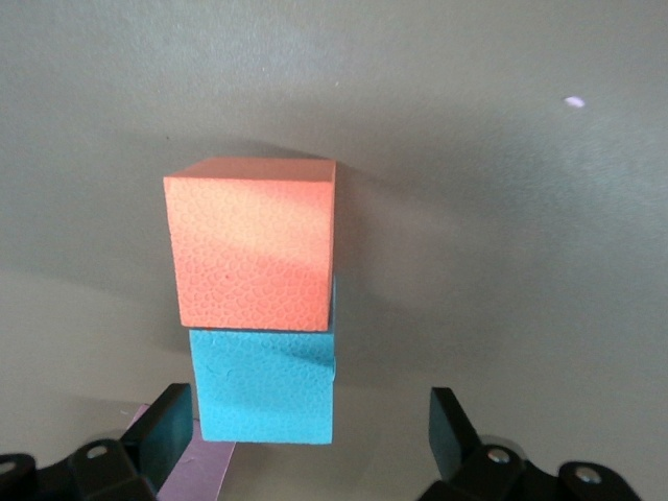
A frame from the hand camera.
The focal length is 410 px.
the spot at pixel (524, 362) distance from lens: 23.7 cm
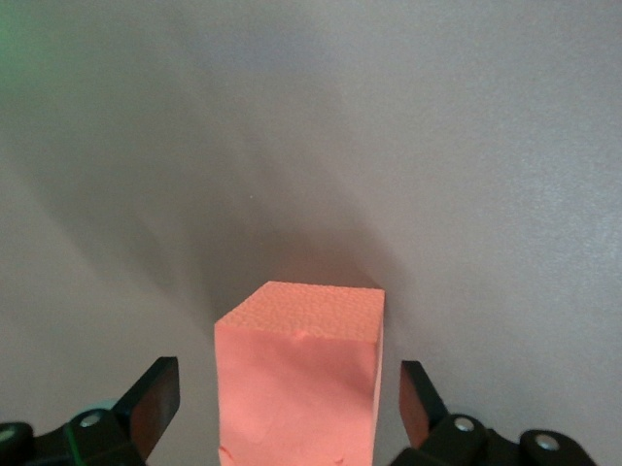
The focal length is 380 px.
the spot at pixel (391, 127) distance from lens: 15.8 cm
